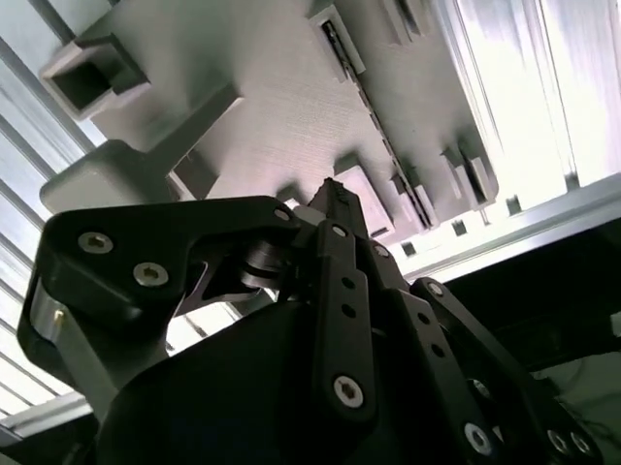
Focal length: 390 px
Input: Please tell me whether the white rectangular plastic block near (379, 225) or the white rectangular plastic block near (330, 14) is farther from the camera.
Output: The white rectangular plastic block near (379, 225).
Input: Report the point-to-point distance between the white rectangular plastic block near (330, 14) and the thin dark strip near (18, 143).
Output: 224 mm.
